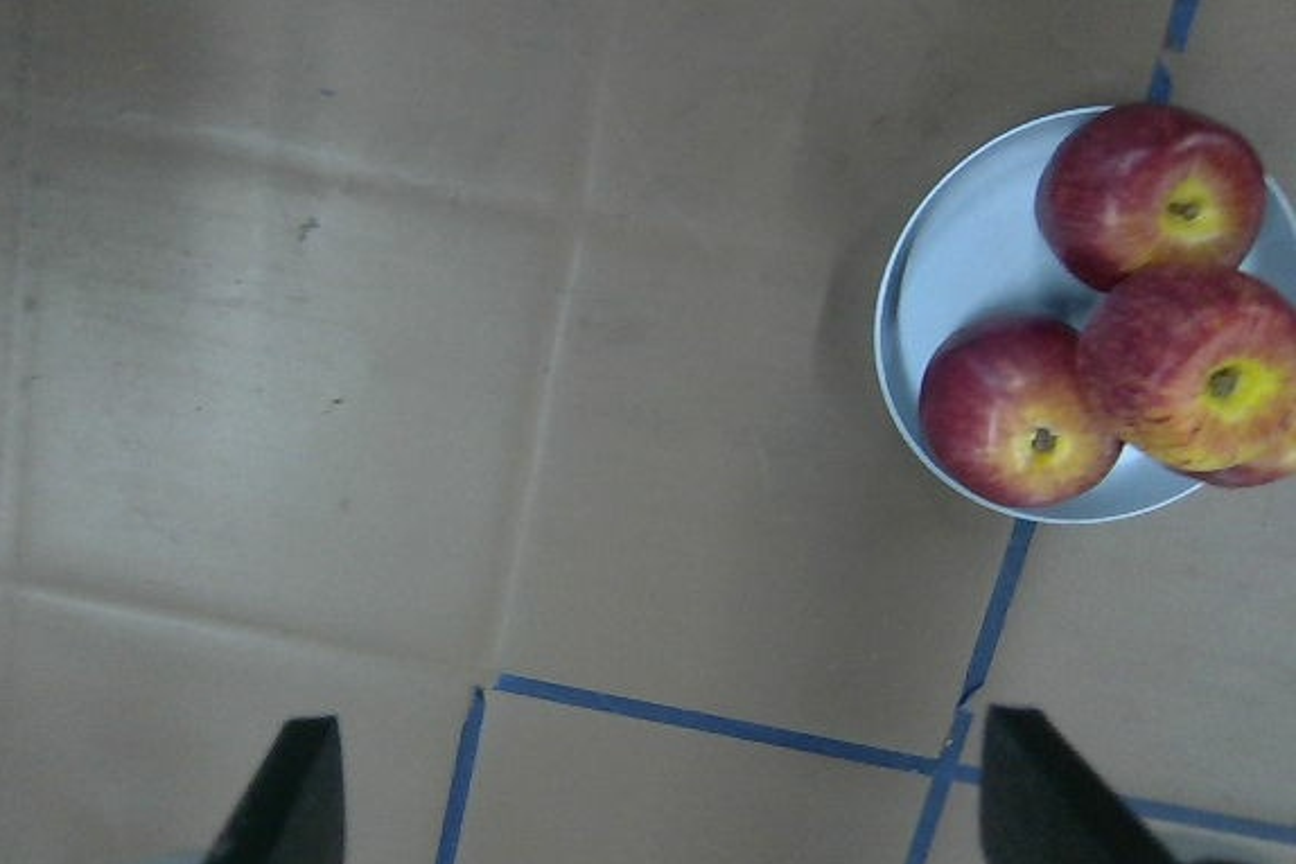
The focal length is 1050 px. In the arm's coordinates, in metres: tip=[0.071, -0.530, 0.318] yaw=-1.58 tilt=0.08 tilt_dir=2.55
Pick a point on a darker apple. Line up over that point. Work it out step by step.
Darker apple: at (1188, 348)
Spot straight below the gripper: (642, 364)
Error right in the image ≈ 0.180 m
Error up in the image ≈ 0.026 m
Image right, in the arm's axes = (cos(yaw), sin(yaw)) = (cos(-1.58), sin(-1.58)) = (-0.009, -1.000)
Image up, in the arm's axes = (-sin(yaw), cos(yaw)) = (1.000, -0.009)
Move = error right × image right + error up × image up = 0.180 × (-0.009, -1.000) + 0.026 × (1.000, -0.009) = (0.024, -0.180) m
Goal = tip + move = (0.071, -0.530) + (0.024, -0.180) = (0.095, -0.710) m
Length of the move = √(0.024² + (-0.180)²) = 0.182 m
Already lined up (within 0.02 m)? 0.182 ≥ 0.02, so no
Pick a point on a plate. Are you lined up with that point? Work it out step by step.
Plate: at (972, 256)
Spot straight below the gripper: (642, 364)
Error right in the image ≈ 0.144 m
Error up in the image ≈ 0.048 m
Image right, in the arm's axes = (cos(yaw), sin(yaw)) = (cos(-1.58), sin(-1.58)) = (-0.009, -1.000)
Image up, in the arm's axes = (-sin(yaw), cos(yaw)) = (1.000, -0.009)
Move = error right × image right + error up × image up = 0.144 × (-0.009, -1.000) + 0.048 × (1.000, -0.009) = (0.047, -0.144) m
Goal = tip + move = (0.071, -0.530) + (0.047, -0.144) = (0.118, -0.674) m
Length of the move = √(0.047² + (-0.144)²) = 0.151 m
Lined up (within 0.02 m)? 0.151 ≥ 0.02, so no
